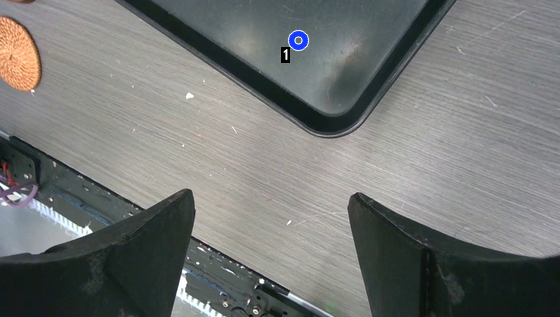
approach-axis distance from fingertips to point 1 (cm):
17.2
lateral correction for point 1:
right
